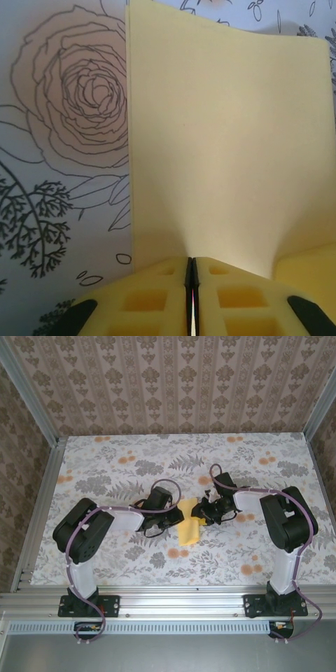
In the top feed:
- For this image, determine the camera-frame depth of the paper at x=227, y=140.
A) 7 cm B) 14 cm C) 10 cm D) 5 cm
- C) 10 cm
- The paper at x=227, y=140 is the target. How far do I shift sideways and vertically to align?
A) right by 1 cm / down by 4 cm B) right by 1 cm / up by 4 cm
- B) right by 1 cm / up by 4 cm
